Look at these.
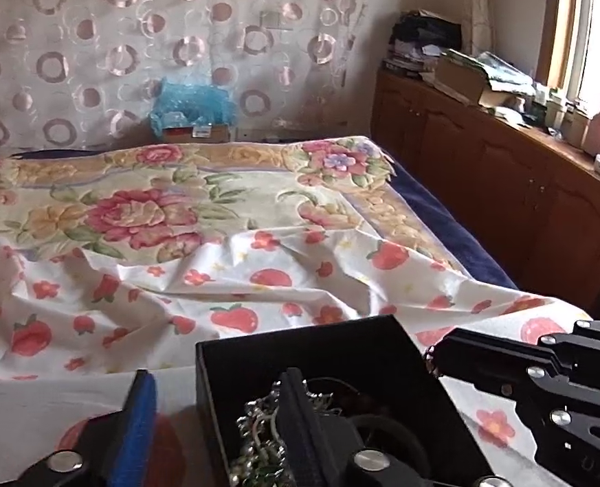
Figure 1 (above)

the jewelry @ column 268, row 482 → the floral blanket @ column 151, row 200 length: 941 mm.
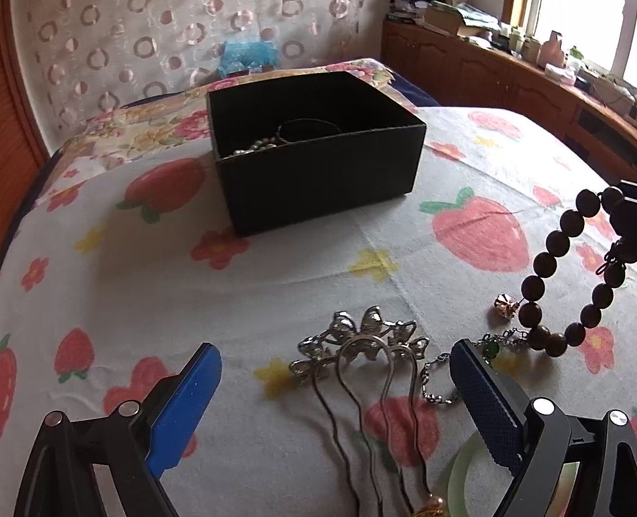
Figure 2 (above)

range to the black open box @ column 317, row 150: 155 mm.
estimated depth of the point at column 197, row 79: 1604 mm.
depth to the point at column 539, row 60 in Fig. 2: 996 mm.
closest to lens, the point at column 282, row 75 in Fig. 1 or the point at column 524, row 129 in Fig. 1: The point at column 524, row 129 in Fig. 1.
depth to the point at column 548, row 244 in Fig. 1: 1324 mm.
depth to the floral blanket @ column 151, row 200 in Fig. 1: 1027 mm.
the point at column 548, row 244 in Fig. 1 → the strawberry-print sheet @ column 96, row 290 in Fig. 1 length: 1410 mm.
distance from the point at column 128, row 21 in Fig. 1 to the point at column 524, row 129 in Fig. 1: 1680 mm.
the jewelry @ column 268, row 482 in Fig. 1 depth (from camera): 191 mm.
